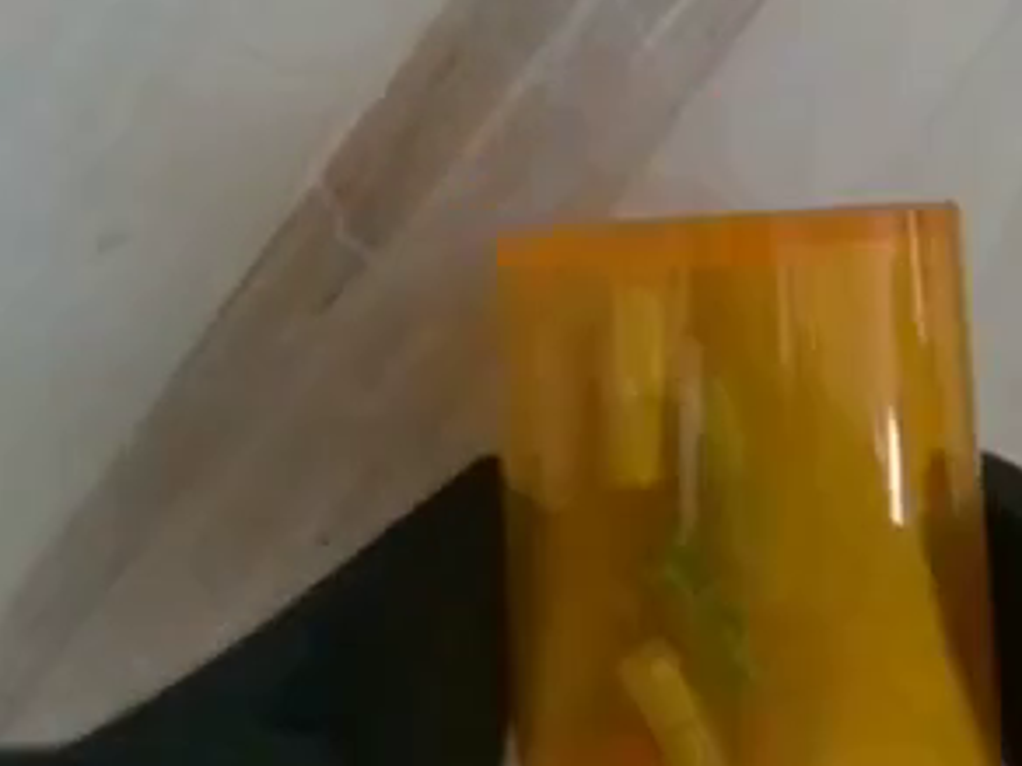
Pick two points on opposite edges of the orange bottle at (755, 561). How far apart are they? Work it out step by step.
Real size ≈ 3.6 cm
Endpoints: (508, 570), (984, 554)
Apparent size = √((984 - 508)² + (570 - 554)²) = 476 px
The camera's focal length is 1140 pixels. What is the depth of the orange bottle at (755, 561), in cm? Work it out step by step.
Depth = focal length × real size / apparent size = 1140 × 3.6 / 476 = 8.6 cm
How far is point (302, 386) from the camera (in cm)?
9.7
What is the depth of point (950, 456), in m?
0.08
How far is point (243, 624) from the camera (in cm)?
9.8
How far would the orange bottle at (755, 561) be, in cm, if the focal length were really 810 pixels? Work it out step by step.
Depth = focal length × real size / apparent size = 810 × 3.6 / 476 = 6.1 cm
